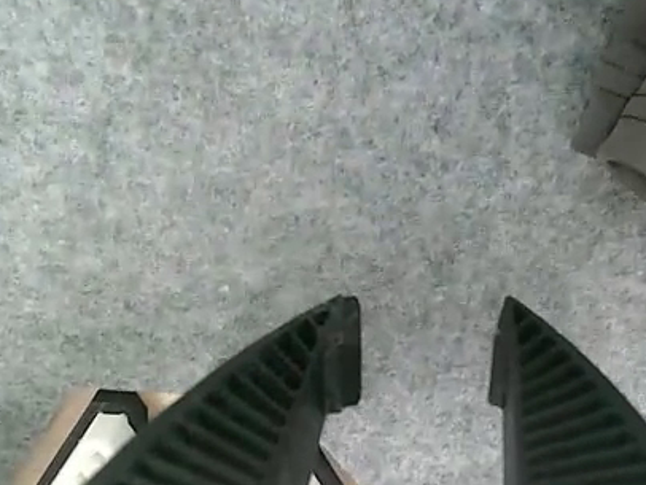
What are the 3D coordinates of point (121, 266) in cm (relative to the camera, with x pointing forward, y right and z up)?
(24.7, -6.5, -0.8)

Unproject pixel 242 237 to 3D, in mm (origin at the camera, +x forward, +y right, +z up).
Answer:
(238, -26, 2)

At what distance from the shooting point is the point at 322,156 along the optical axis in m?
0.225

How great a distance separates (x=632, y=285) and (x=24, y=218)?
20.0 centimetres

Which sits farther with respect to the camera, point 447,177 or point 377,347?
point 377,347

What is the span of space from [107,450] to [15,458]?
4.6cm

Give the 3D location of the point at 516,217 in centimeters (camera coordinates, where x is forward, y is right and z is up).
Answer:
(22.8, 6.3, 0.8)

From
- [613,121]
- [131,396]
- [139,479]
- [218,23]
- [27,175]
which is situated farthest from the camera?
[131,396]

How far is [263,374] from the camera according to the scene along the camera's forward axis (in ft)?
0.375

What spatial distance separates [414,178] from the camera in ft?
0.739

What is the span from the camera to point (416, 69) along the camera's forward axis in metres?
0.211

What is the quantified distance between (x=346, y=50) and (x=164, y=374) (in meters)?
0.130

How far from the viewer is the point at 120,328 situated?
256 millimetres

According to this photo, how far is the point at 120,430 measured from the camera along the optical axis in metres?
0.266

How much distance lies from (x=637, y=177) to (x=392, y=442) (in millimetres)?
135

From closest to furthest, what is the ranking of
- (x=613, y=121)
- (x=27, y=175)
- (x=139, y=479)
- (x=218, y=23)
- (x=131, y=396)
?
1. (x=139, y=479)
2. (x=613, y=121)
3. (x=218, y=23)
4. (x=27, y=175)
5. (x=131, y=396)

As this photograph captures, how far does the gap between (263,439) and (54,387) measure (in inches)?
7.43

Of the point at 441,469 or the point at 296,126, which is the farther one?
the point at 441,469

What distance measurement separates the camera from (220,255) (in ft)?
0.792

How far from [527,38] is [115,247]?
14.6cm

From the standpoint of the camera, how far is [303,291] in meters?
0.244

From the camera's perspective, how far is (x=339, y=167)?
226 mm

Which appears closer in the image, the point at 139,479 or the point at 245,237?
the point at 139,479
